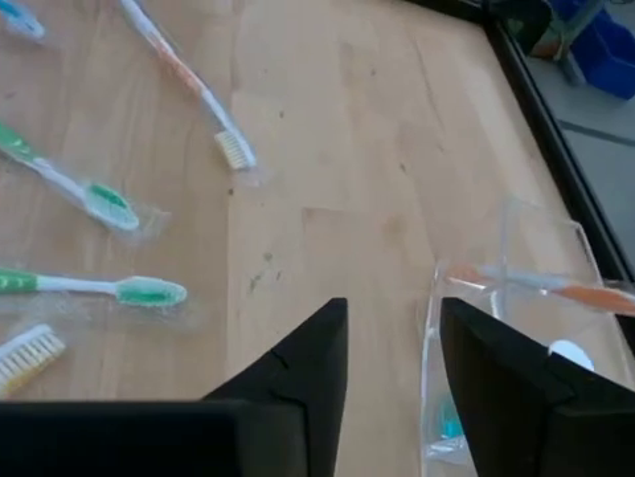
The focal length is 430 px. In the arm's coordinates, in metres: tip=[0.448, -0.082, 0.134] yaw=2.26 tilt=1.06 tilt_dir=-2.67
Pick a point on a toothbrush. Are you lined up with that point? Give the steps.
Toothbrush: pixel (105, 204)
Where the gripper would land if it went straight down: (280, 433)
Gap right in the picture ≈ -0.107 m
Gap up in the picture ≈ 0.098 m
Picture right, in the arm's axes = (cos(yaw), sin(yaw)) = (cos(2.26), sin(2.26)) = (-0.636, 0.772)
Picture up, in the arm's axes = (-sin(yaw), cos(yaw)) = (-0.772, -0.636)
Move = gap right × picture right + gap up × picture up = -0.107 × (-0.636, 0.772) + 0.098 × (-0.772, -0.636) = (-0.008, -0.145) m
Goal = tip + move = (0.448, -0.082) + (-0.008, -0.145) = (0.440, -0.227) m
Distance to move = √((-0.008)² + (-0.145)²) = 0.145 m
Lined up (within 0.02 m)? 0.145 ≥ 0.02, so no
